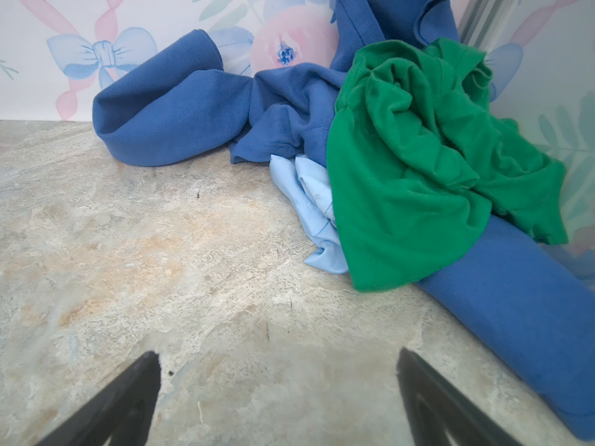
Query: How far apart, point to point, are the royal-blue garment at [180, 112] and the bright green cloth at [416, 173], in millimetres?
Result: Approx. 250 millimetres
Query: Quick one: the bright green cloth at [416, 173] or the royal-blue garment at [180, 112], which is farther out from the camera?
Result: The royal-blue garment
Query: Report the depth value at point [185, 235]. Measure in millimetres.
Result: Approx. 236 millimetres
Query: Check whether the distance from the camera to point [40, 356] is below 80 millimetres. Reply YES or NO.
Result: NO
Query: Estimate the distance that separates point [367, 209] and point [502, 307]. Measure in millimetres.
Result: Approx. 109 millimetres
